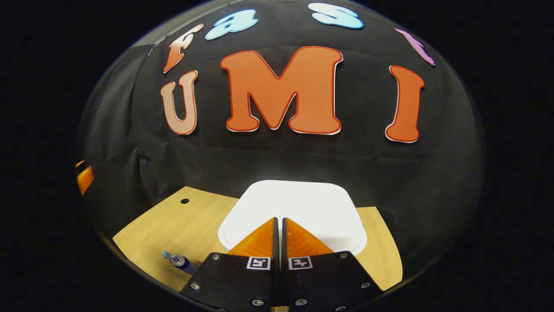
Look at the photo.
The wooden table at pixel column 173, row 229 and point column 215, row 134 sit about 19.3 in from each other.
Measured from the camera, the wooden table at pixel column 173, row 229 is 14.7 in away.
In this image, the depth of point column 195, row 78 is roughly 13.8 in.
The camera is separated from point column 172, row 122 by 19.0 in.
The range offset of point column 203, row 249 beyond point column 227, row 237 is 7.0 in.
Of point column 215, row 134 and point column 321, row 152, the lower depth value goes to point column 321, row 152.
